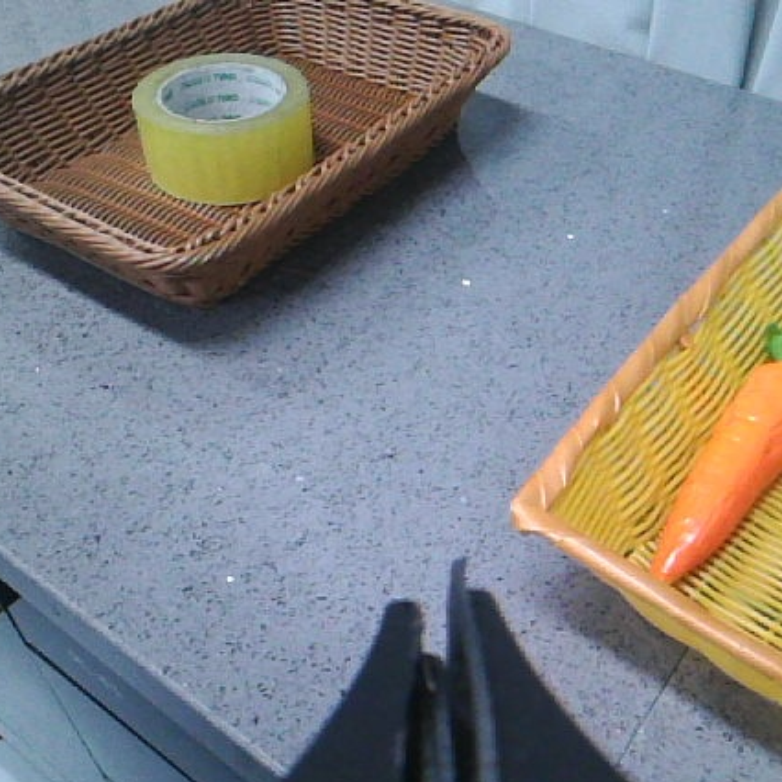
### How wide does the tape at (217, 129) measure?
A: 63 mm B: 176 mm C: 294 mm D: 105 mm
D

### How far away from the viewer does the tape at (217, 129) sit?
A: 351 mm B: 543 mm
B

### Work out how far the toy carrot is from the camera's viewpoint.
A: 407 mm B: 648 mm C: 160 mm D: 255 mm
A

